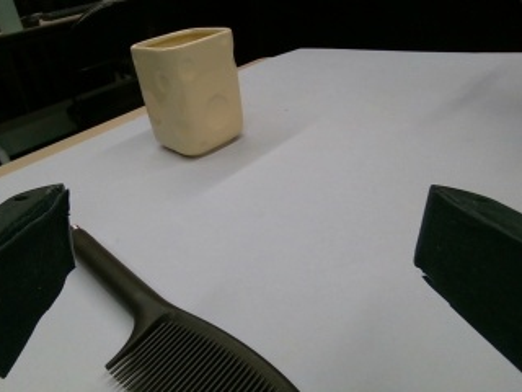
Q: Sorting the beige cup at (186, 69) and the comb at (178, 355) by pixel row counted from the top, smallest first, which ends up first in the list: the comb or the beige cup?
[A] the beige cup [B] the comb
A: A
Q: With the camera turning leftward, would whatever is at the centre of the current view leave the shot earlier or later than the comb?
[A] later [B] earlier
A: B
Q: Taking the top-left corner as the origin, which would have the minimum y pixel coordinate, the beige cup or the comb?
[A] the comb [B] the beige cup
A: B
